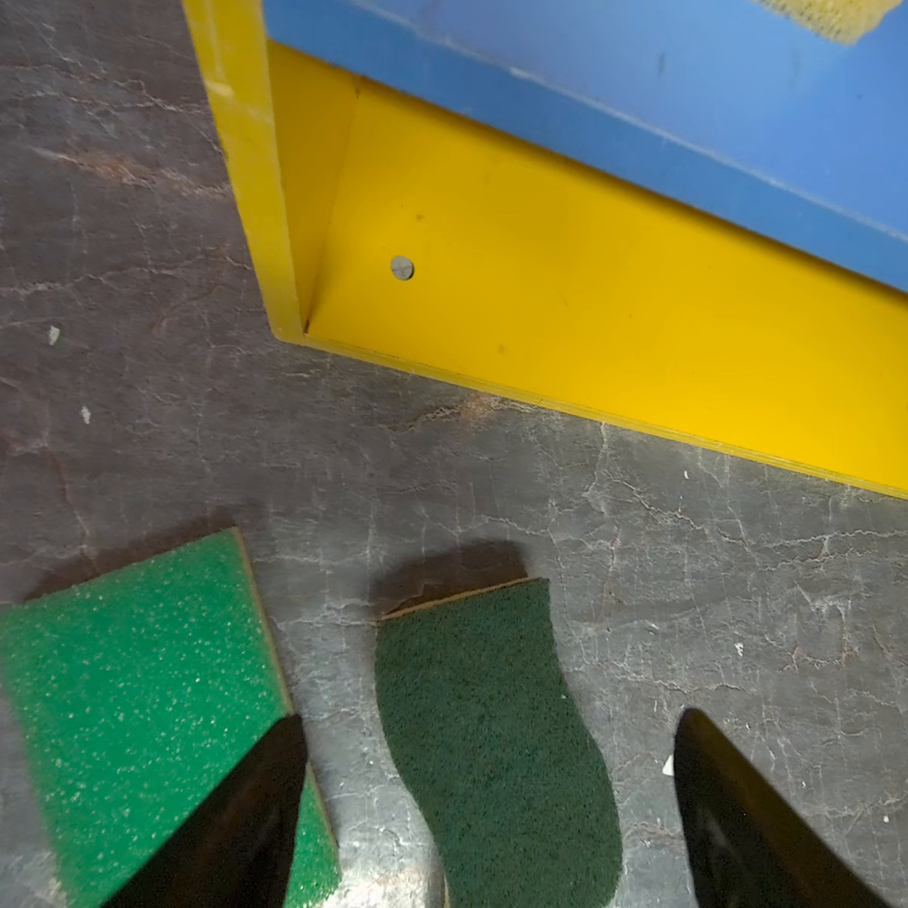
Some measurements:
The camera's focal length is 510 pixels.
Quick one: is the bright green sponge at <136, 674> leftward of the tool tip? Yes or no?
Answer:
Yes
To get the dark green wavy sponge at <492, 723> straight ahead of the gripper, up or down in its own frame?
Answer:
down
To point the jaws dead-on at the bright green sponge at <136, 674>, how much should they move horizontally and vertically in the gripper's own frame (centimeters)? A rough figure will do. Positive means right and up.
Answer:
(-11, -4)
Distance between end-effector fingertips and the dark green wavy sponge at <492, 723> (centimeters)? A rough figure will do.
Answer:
10
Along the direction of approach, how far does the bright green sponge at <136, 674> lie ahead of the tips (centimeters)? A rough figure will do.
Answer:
5
